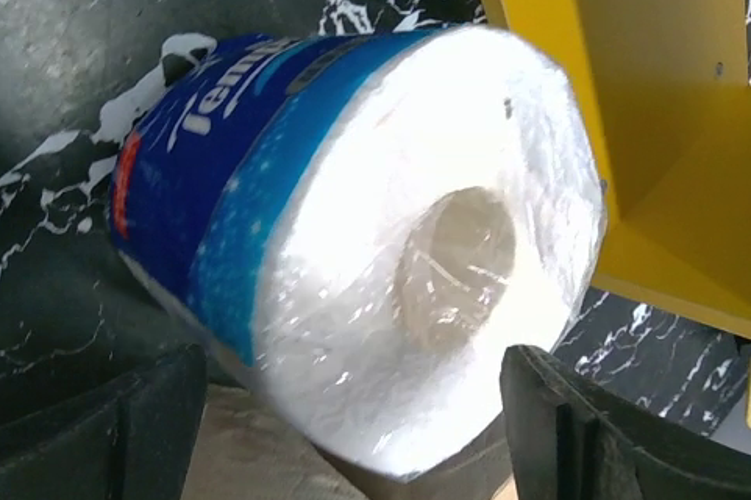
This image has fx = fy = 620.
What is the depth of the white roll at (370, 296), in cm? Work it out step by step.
Real size ≈ 9.4 cm
Endpoints: (318, 443), (466, 27)
Apparent size = √((466 − 318)² + (443 − 27)²) = 442 px
Depth = focal length × real size / apparent size = 620 × 9.4 / 442 = 13.2 cm
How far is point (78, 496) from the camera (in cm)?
8.4
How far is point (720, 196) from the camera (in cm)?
34.7
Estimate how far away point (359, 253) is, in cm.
13.0
